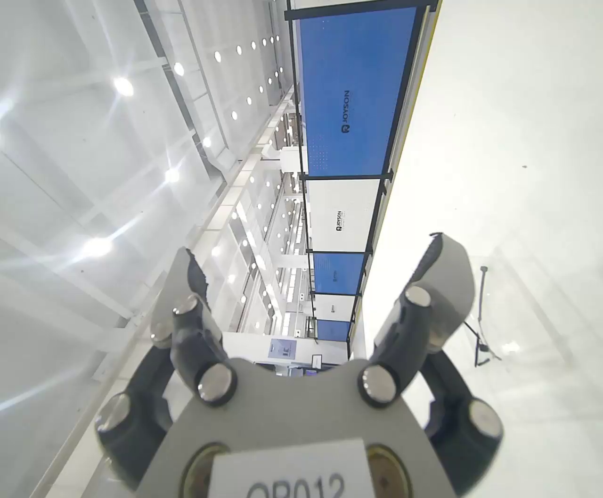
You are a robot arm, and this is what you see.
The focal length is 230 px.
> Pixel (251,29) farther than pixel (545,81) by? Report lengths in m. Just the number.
4.62
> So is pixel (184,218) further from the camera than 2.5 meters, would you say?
Yes.
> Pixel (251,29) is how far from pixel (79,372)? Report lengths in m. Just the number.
6.92
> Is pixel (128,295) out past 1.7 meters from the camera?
Yes.
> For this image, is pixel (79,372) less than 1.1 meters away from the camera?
No.
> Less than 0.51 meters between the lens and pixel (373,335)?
No.
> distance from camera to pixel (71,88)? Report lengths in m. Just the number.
2.06
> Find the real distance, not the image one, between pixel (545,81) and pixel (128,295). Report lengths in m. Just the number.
4.07
